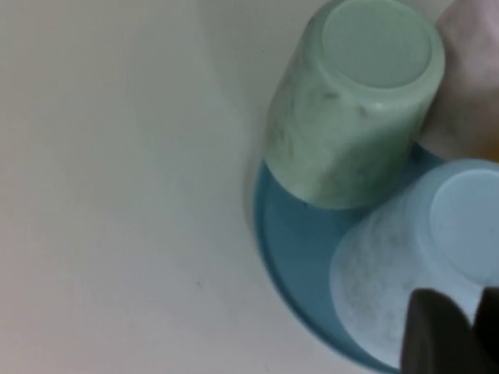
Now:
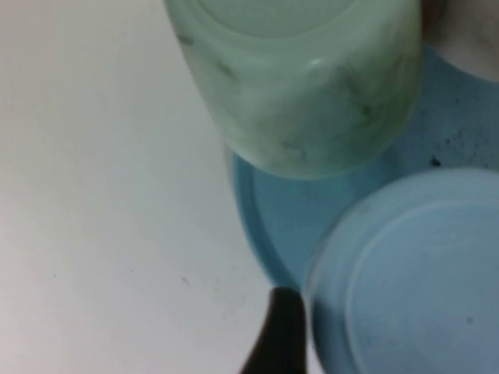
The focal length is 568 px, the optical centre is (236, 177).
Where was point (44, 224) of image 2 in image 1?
[84, 219]
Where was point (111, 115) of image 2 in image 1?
[153, 146]
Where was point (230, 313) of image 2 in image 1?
[233, 306]
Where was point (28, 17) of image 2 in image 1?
[94, 64]
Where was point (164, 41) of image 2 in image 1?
[202, 102]
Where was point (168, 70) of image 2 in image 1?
[203, 123]
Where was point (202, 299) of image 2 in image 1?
[211, 293]
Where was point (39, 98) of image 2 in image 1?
[94, 124]
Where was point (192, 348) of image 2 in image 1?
[198, 331]
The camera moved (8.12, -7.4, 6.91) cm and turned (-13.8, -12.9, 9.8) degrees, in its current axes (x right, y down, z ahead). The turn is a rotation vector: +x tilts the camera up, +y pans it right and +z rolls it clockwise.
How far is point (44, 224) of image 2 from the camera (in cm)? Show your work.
Same point in image 1: (84, 219)
Lens distortion: small
Corrected for the turn = (84, 219) rotated by (13.8, 12.9, -9.8) degrees = (212, 96)
Shift in x = 212 - 44 = 168 px
Pixels from centre = 212 - 236 = -24 px
Depth = (focal length * move right - pixels from centre * move ahead) / shift = (568 * 8.12 - (-24) * 6.91) / 168 = (4612.16 - (-165.84)) / 168 = 4778 / 168 = 28.4 cm
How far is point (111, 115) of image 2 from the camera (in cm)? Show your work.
Same point in image 1: (153, 146)
Lens distortion: small
Corrected for the turn = (153, 146) rotated by (13.8, 12.9, -9.8) degrees = (265, 9)
Shift in x = 265 - 111 = 154 px
Pixels from centre = 265 - 236 = 29 px
Depth = (focal length * move right - pixels from centre * move ahead) / shift = (568 * 8.12 - 29 * 6.91) / 154 = (4612.16 - 200.39) / 154 = 4411.77 / 154 = 28.6 cm
